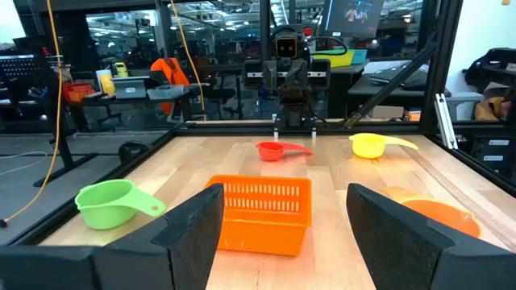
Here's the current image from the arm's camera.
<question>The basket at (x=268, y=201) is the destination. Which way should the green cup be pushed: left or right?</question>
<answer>right</answer>
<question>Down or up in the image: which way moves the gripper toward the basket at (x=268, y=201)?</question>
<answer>down</answer>
